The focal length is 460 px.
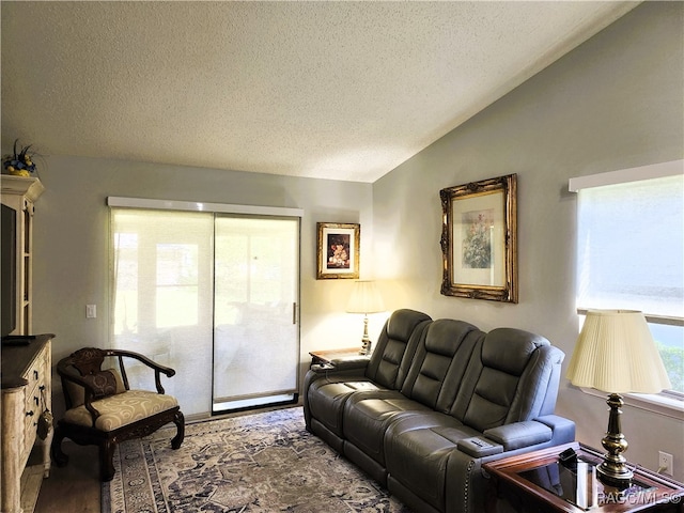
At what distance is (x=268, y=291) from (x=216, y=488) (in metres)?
1.99

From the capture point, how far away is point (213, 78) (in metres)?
2.91

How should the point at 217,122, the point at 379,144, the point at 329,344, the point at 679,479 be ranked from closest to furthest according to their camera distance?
1. the point at 679,479
2. the point at 217,122
3. the point at 379,144
4. the point at 329,344

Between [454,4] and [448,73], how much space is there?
648 mm

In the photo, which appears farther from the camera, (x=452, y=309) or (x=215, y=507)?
(x=452, y=309)

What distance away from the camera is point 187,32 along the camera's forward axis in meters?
2.47

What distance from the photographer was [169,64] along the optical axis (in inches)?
107

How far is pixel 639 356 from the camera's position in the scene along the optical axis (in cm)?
183

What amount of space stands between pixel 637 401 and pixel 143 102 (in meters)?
3.58

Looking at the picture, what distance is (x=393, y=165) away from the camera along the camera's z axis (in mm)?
4672

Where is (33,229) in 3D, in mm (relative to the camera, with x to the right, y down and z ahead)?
(-2437, -215, 3617)

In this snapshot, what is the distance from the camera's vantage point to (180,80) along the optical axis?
2898 mm

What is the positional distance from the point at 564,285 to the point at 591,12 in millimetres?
1624

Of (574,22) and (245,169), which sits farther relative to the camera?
(245,169)

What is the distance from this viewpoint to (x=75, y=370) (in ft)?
12.0

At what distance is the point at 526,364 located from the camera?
2.73 metres

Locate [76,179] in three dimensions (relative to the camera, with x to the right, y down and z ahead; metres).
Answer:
(-2.19, -0.64, 3.77)

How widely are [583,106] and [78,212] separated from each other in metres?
3.84

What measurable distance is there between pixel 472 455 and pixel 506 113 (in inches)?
96.0

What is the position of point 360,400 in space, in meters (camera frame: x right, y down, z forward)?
(0.14, 1.05, 3.35)

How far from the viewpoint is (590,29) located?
275 cm

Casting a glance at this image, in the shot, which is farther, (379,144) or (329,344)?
(329,344)

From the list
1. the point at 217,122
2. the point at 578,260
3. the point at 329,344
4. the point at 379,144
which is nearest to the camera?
the point at 578,260
